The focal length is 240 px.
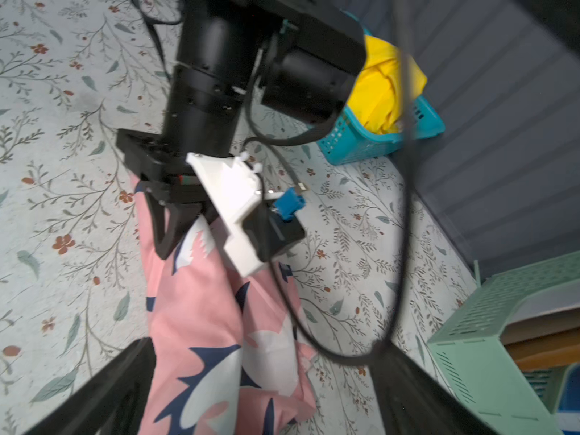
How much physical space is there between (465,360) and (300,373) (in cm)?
22.9

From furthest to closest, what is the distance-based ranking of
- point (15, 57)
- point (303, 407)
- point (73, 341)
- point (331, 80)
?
point (15, 57)
point (303, 407)
point (73, 341)
point (331, 80)

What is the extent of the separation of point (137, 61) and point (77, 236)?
0.949 ft

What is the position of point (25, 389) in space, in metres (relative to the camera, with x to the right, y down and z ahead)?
(-0.207, 0.126, 0.171)

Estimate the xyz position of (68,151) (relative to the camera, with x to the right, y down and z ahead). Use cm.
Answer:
(-26.1, -7.2, 25.9)

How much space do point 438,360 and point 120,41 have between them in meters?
0.667

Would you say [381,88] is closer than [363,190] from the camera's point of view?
Yes

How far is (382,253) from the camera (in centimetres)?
42.7

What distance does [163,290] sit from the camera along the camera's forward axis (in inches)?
7.56

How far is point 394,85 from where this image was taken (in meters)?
0.374

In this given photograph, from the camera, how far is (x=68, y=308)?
204 mm

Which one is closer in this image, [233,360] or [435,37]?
[233,360]

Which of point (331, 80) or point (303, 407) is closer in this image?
point (331, 80)

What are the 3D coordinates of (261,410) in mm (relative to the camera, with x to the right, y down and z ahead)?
(-25, 152, 207)

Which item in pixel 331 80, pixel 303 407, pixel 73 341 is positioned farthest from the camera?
pixel 303 407

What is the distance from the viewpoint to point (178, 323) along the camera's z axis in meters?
0.174

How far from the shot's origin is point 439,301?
17.21 inches

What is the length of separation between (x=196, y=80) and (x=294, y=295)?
0.242m

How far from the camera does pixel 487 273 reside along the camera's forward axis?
509 millimetres

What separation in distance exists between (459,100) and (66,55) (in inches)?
25.66

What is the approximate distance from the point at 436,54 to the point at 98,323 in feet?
2.158

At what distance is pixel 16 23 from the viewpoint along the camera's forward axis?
0.296m

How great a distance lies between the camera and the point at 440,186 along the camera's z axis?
0.537 metres
